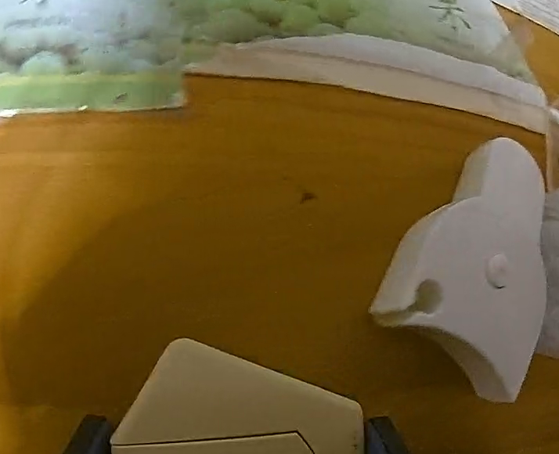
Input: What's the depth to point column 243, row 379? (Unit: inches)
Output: 4.1 in
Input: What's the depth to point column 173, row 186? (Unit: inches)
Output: 5.2 in
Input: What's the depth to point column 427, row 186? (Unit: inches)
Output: 6.2 in
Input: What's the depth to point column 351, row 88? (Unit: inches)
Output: 6.1 in
